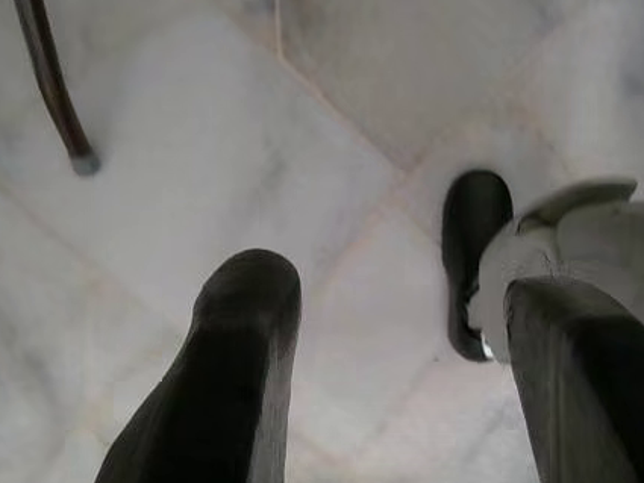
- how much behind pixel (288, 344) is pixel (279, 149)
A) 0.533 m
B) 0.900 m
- A)
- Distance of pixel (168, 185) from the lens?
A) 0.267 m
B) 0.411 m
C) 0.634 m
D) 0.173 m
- C)
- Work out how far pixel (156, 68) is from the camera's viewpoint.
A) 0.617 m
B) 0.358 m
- A)
